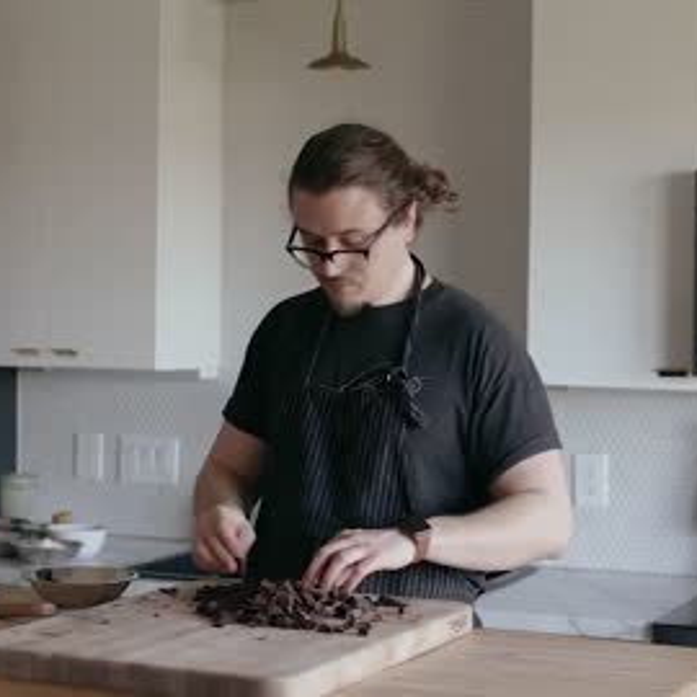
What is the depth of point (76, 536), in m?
4.11
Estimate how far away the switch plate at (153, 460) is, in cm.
454.3
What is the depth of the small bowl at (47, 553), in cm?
402.3
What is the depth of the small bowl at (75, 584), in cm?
232.6
